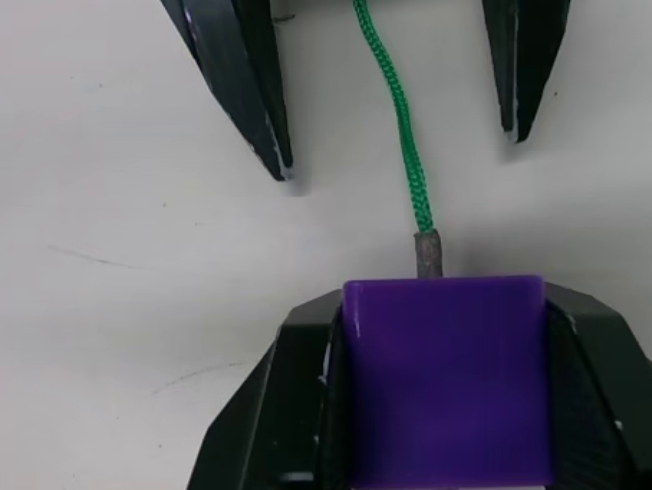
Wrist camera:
Estimate depth: the purple block. Round it.
8 cm
will need to grip the purple block, how wide is it
Round it.
3 cm
